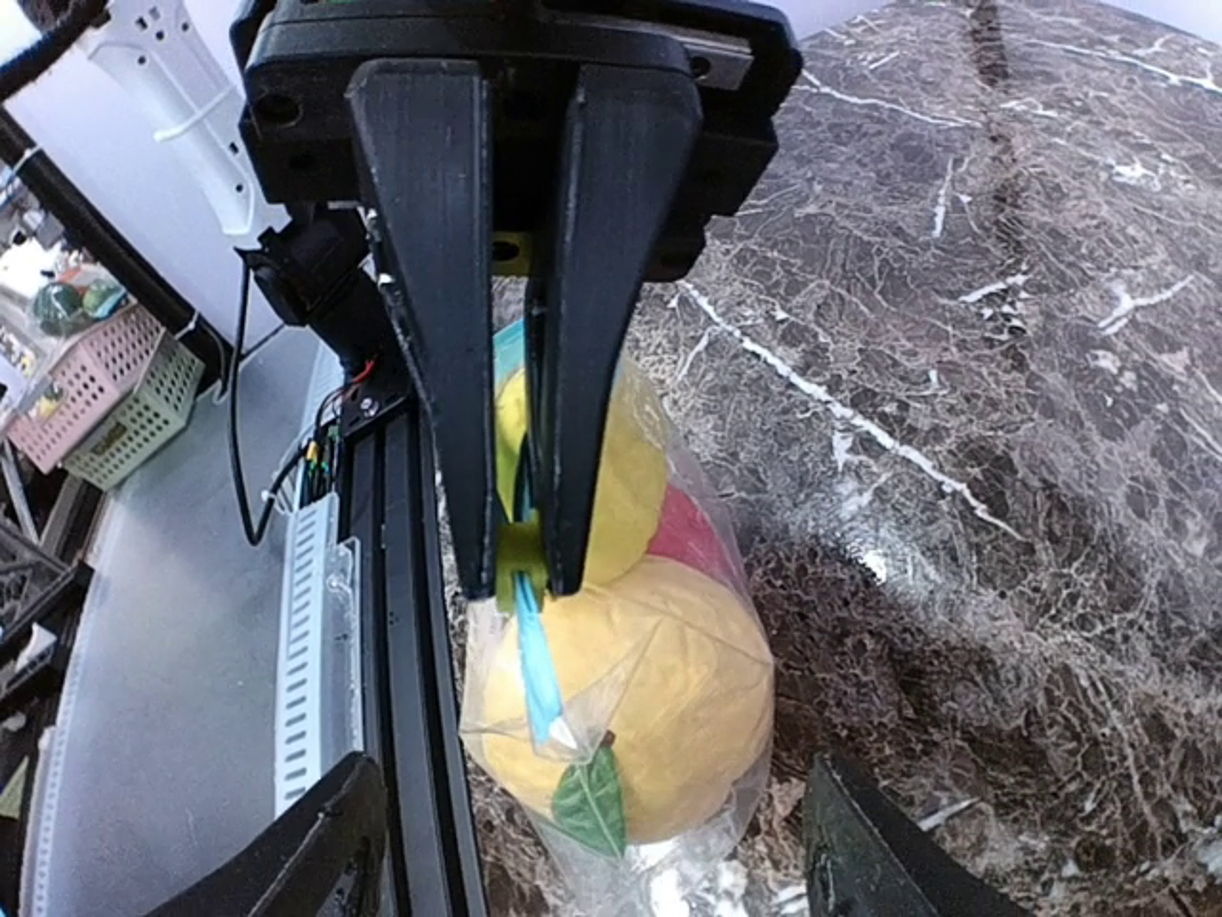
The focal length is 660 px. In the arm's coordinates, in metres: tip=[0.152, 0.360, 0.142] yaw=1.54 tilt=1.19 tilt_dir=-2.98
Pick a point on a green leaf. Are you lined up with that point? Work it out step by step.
Green leaf: pixel (592, 801)
Spot straight below the gripper: (773, 851)
Error right in the picture ≈ -0.016 m
Error up in the picture ≈ 0.005 m
Picture right, in the arm's axes = (cos(yaw), sin(yaw)) = (cos(1.54), sin(1.54)) = (0.031, 1.000)
Picture up, in the arm's axes = (-sin(yaw), cos(yaw)) = (-1.000, 0.031)
Move = error right × picture right + error up × picture up = -0.016 × (0.031, 1.000) + 0.005 × (-1.000, 0.031) = (-0.005, -0.016) m
Goal = tip + move = (0.152, 0.360) + (-0.005, -0.016) = (0.147, 0.344) m
Distance to move = √((-0.005)² + (-0.016)²) = 0.017 m
Lined up (within 0.02 m)? 0.017 < 0.02, so yes
